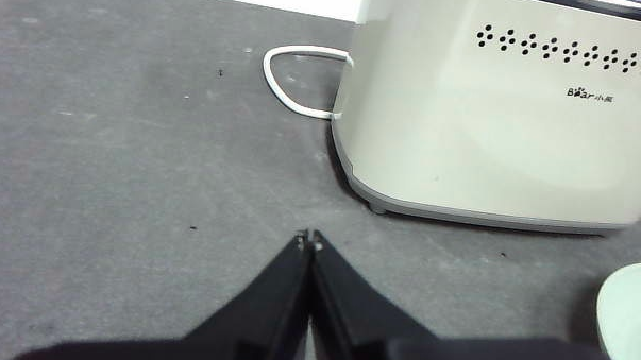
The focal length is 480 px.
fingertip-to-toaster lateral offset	11.0 centimeters right.
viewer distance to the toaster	29.6 centimeters.
